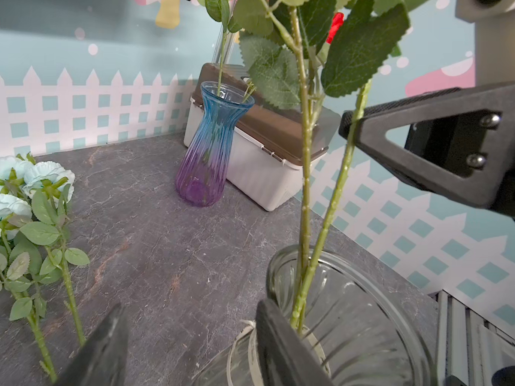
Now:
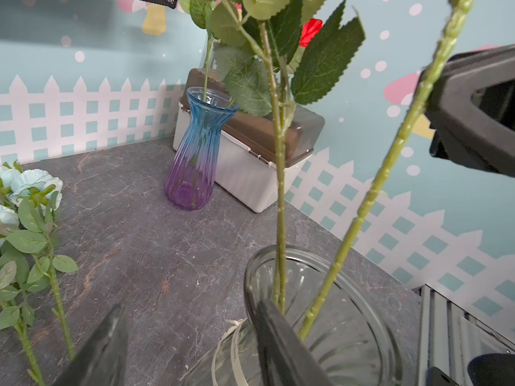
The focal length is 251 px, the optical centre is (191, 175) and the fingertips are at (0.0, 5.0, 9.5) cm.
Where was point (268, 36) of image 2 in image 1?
[299, 23]
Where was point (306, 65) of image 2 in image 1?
[340, 56]
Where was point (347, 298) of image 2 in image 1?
[374, 304]
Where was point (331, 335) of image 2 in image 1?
[354, 341]
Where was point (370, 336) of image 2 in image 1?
[399, 344]
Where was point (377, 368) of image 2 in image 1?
[408, 378]
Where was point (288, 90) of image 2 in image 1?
[318, 82]
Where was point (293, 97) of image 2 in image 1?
[322, 89]
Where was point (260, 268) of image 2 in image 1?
[282, 268]
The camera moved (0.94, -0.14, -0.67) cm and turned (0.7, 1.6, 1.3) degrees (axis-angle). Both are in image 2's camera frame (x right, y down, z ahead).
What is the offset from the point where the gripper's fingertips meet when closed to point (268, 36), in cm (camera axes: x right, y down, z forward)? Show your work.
Match in image 1: (299, 23)
Lens distortion: small
Corrected for the turn = (299, 23) rotated by (-0.7, -1.6, -1.3) degrees = (287, 27)
Shift in x = 287 - 268 = 19 px
Pixels from centre = 287 - 191 = 96 px
Depth = (focal length * move right - pixels from centre * move ahead) / shift = (251 * 0.94 - 96 * (-0.67)) / 19 = (235.94 - (-64.32)) / 19 = 300.26 / 19 = 15.8 cm
Right of the camera ~ 4.8 cm
Down from the camera ~ -8.2 cm
From the fingertips = (right, down, depth) - fingertips = (4.8, -8.2, 15.8) - (0.0, 5.0, 9.5) = (4.8, -13.2, 6.3) cm
Between the fingers? no
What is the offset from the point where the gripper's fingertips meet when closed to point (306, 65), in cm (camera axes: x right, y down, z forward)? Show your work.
Match in image 1: (340, 56)
Lens distortion: small
Corrected for the turn = (340, 56) rotated by (-0.7, -1.6, -1.3) degrees = (327, 58)
Shift in x = 327 - 306 = 21 px
Pixels from centre = 327 - 191 = 136 px
Depth = (focal length * move right - pixels from centre * move ahead) / shift = (251 * 0.94 - 136 * (-0.67)) / 21 = (235.94 - (-91.12)) / 21 = 327.06 / 21 = 15.6 cm
Right of the camera ~ 7.2 cm
Down from the camera ~ -6.4 cm
From the fingertips = (right, down, depth) - fingertips = (7.2, -6.4, 15.6) - (0.0, 5.0, 9.5) = (7.2, -11.4, 6.1) cm
Between the fingers? no
